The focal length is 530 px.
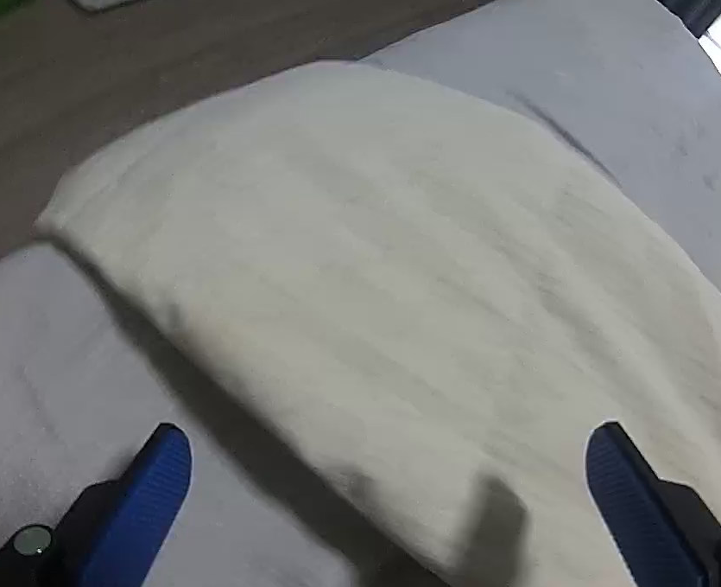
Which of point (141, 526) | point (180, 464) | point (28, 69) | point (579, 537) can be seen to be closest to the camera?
point (141, 526)

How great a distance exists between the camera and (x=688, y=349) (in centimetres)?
17.7

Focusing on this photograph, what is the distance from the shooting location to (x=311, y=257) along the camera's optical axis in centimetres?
15.1

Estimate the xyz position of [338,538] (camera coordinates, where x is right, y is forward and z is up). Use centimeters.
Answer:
(-0.7, 13.6, -6.8)

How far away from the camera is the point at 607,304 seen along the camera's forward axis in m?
0.177

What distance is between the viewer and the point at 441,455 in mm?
128

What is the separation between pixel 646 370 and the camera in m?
0.167

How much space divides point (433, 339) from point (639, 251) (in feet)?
0.356

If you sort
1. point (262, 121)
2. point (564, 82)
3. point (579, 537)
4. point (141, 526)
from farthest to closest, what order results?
point (564, 82), point (262, 121), point (579, 537), point (141, 526)

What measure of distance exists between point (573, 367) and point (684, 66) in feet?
2.184

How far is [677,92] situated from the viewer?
0.505 meters

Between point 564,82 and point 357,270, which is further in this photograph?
point 564,82

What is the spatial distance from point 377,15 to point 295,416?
1.132 m

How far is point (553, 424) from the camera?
14.4 cm

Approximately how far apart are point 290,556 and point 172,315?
0.071m

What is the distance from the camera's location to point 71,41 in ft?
2.256

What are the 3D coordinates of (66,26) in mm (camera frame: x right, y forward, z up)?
(-491, 697, 435)

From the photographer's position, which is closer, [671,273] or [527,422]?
[527,422]

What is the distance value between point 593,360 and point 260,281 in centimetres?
10.8

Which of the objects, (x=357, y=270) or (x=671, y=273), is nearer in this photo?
(x=357, y=270)

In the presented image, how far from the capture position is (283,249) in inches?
5.90

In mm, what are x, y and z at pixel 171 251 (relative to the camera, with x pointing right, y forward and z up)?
(-53, 143, 12)

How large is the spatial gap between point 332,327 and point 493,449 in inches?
2.11
